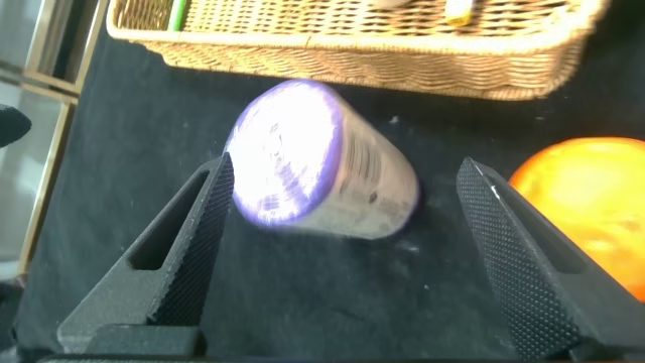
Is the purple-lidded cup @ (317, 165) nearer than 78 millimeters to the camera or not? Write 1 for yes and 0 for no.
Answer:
0
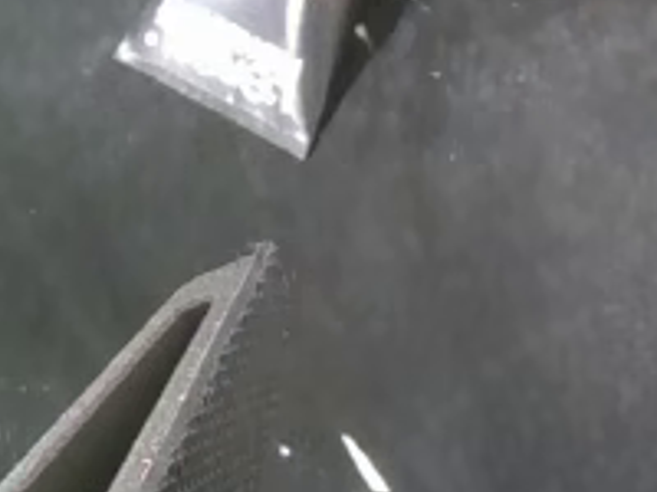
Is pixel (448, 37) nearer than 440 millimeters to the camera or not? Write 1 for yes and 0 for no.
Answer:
1
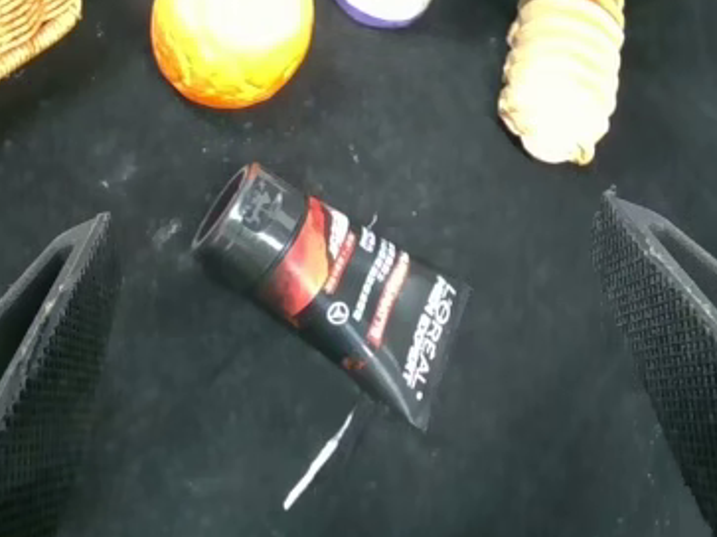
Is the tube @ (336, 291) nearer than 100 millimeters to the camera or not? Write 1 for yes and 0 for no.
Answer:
0
